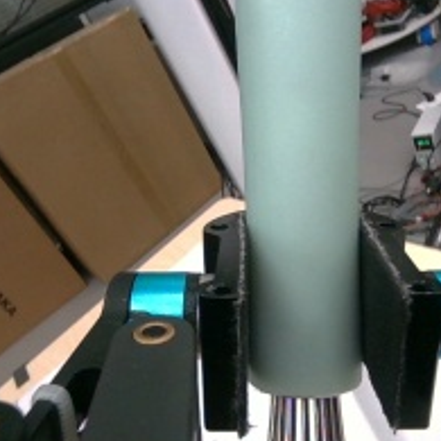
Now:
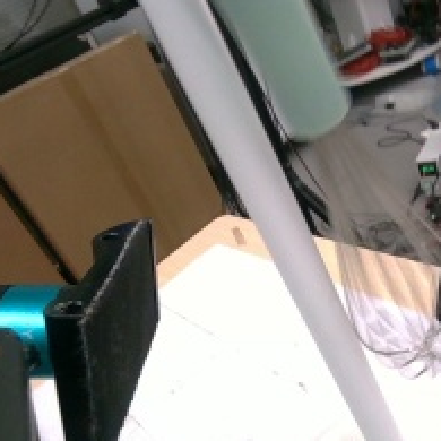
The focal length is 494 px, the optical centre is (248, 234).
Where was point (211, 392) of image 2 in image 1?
hidden
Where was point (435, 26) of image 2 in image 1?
out of view
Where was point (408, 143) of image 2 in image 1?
[403, 116]
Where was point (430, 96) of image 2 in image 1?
[426, 67]
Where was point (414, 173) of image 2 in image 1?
[410, 146]
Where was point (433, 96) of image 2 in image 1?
[428, 67]
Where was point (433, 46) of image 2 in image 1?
[428, 15]
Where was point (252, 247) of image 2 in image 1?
hidden
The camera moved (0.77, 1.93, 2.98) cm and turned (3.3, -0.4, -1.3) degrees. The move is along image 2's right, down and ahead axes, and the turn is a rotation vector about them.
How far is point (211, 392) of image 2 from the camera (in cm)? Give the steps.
Same point in image 1: hidden, so can't triangulate
Depth ≈ 50.8 cm
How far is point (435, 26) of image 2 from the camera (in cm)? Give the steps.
Same point in image 1: out of view, so can't triangulate
Depth ≈ 281.9 cm
